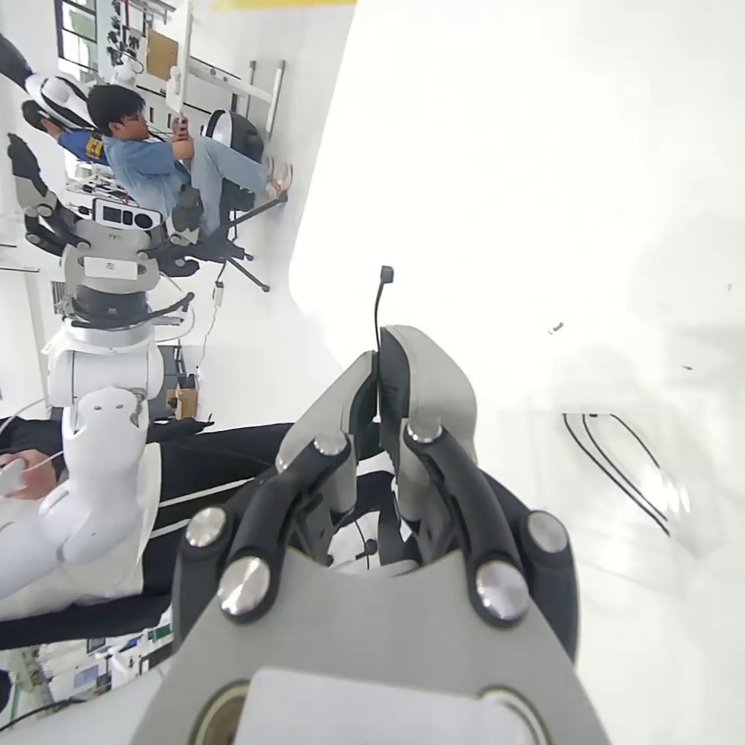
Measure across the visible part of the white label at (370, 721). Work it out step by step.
Real span ≈ 3.9 cm
Endpoints: (240, 721), (538, 721)
Span in the image = 538 - 240 = 298 px
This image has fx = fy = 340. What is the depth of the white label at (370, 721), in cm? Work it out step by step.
Distance from the camera = focal length · real span / span in the image = 340 · 3.9 / 298 = 4.4 cm
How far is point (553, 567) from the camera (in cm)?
6.1
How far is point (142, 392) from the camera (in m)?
0.406
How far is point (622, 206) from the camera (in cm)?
21.5
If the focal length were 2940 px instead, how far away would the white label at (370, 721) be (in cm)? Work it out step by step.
Distance from the camera = focal length · real span / span in the image = 2940 · 3.9 / 298 = 38.5 cm
